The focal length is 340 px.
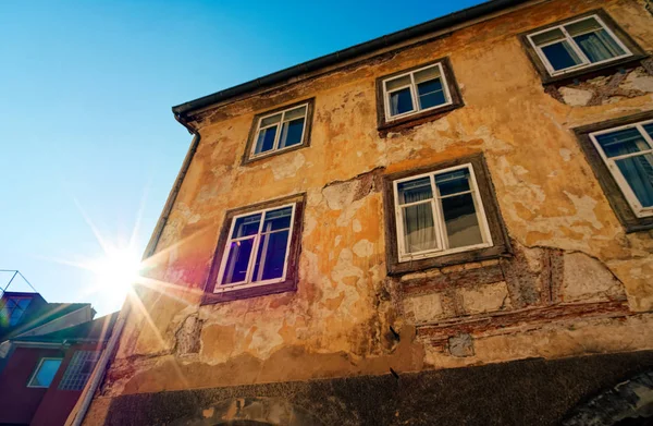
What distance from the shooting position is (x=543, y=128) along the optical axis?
524 centimetres

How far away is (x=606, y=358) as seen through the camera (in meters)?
3.25

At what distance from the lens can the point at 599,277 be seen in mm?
3766

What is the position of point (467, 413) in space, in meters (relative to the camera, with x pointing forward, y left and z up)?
(3.35, -1.38, -1.96)

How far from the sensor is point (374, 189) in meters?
5.68

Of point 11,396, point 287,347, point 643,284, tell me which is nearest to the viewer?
point 643,284

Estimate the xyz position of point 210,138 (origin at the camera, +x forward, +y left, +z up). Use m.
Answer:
(8.71, 2.94, 1.88)

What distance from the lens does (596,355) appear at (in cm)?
329

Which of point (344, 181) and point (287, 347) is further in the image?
point (344, 181)

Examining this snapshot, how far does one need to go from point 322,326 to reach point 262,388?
3.48 feet

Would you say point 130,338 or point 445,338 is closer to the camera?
point 445,338

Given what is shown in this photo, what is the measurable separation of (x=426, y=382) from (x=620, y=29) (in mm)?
7005

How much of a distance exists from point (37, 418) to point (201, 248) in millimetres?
15440

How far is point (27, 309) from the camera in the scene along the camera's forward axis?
27.2m

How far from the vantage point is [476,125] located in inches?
227

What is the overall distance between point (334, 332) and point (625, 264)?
11.2ft

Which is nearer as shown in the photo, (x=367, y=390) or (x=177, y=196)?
(x=367, y=390)

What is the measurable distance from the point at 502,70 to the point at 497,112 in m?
1.26

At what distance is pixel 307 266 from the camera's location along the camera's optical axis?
17.3 feet

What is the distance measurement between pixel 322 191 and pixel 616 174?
164 inches

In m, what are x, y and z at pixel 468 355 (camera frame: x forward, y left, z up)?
(3.75, -1.55, -1.56)

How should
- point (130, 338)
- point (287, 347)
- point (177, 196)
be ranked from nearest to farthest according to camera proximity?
point (287, 347)
point (130, 338)
point (177, 196)

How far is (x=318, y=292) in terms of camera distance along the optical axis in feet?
16.1
